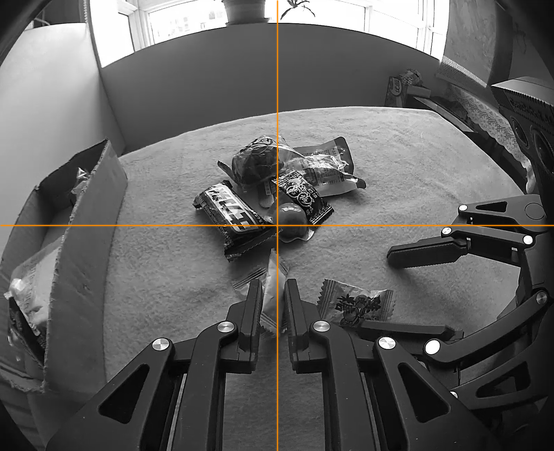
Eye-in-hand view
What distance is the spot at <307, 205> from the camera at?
Roughly 160 millimeters from the viewpoint.
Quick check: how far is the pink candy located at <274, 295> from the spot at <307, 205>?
78 millimeters
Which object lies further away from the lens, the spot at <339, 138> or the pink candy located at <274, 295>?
The spot at <339, 138> is more distant.
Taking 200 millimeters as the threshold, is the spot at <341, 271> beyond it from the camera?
nope
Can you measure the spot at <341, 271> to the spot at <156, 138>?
approx 749 millimeters
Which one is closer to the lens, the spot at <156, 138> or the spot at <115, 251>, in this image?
the spot at <115, 251>
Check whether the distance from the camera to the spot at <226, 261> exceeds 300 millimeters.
nope
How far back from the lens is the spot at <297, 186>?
Depth: 166 millimeters.
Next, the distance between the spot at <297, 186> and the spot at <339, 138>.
Approximately 89 millimeters.
